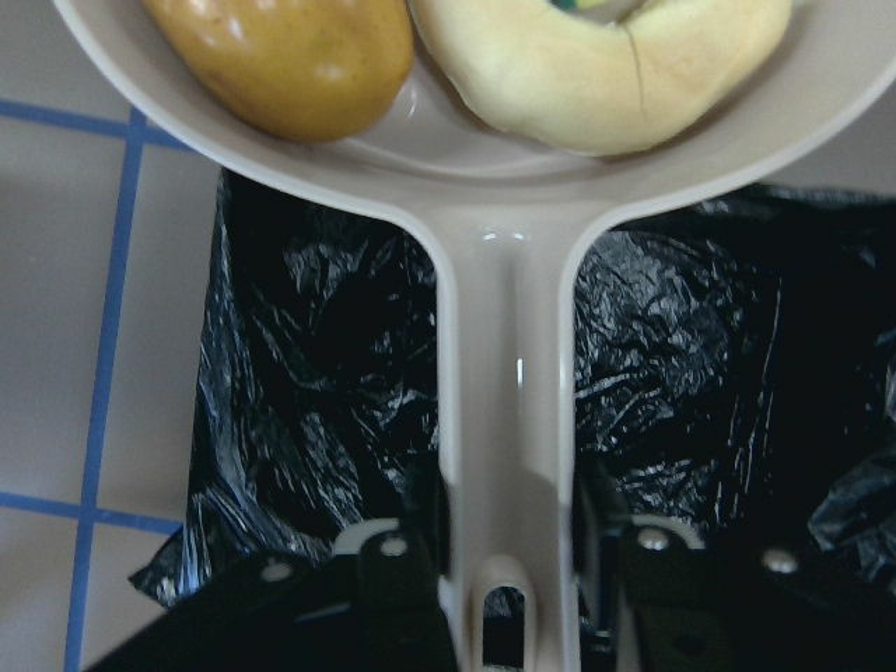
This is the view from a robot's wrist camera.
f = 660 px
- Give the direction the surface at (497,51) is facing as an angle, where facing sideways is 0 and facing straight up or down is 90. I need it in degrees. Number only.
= 70
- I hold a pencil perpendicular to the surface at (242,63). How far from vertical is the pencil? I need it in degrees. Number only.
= 25
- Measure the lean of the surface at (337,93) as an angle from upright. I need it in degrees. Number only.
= 55
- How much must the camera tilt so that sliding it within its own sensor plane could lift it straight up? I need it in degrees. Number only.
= 83
